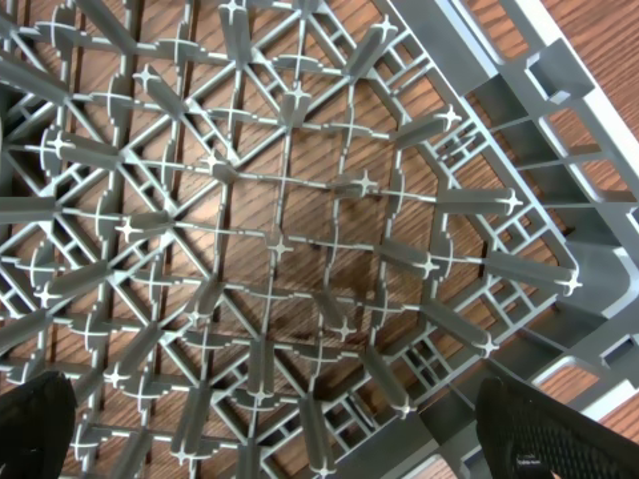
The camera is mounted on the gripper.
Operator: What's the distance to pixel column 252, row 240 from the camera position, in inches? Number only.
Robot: 11.4
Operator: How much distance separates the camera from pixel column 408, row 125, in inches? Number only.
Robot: 10.1
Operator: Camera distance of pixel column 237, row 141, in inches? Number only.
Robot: 11.1
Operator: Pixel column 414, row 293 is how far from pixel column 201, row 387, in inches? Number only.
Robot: 6.3
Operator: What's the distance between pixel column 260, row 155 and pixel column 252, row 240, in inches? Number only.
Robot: 2.3
